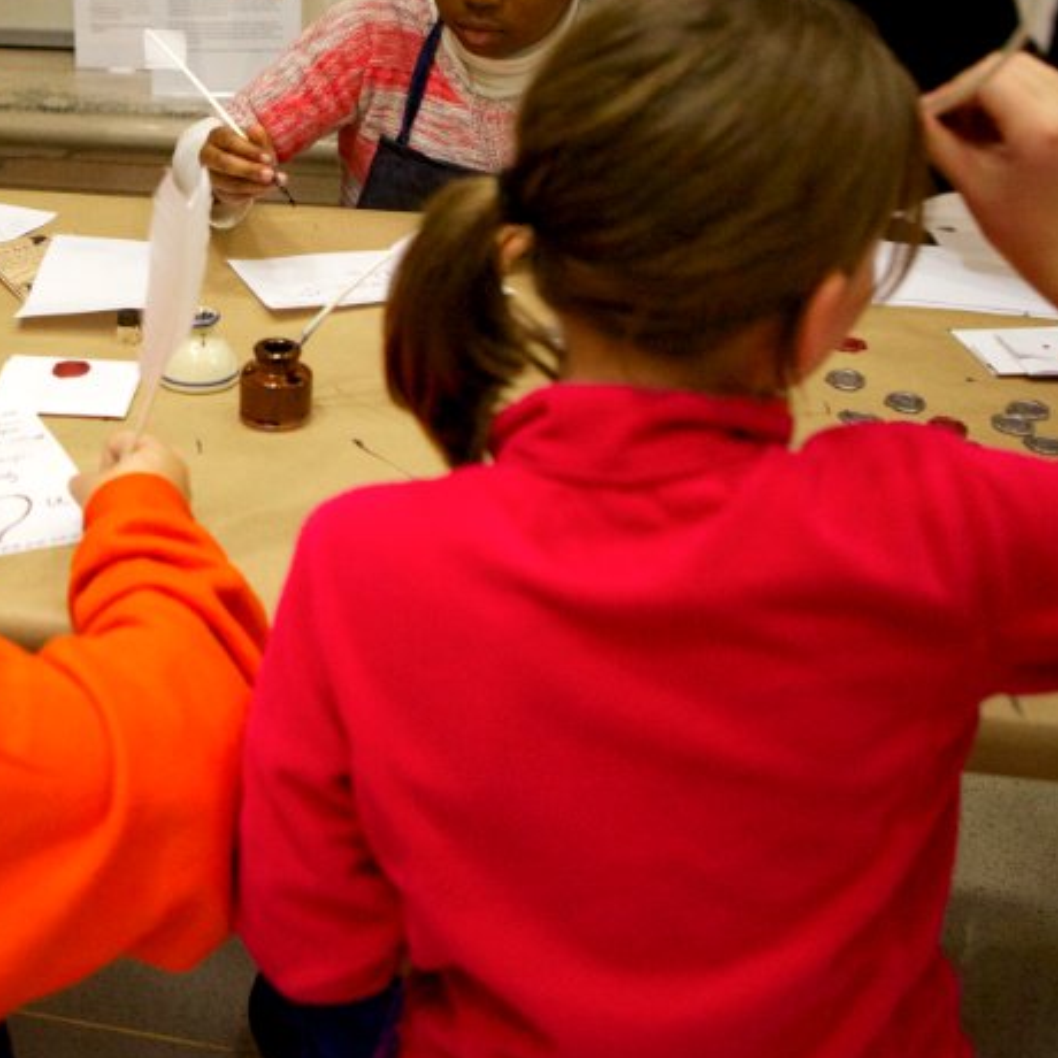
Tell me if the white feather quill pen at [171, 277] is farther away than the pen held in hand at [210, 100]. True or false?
False.
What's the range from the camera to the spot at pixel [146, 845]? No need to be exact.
Around 48 in.
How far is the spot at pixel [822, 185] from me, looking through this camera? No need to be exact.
Around 44 in.
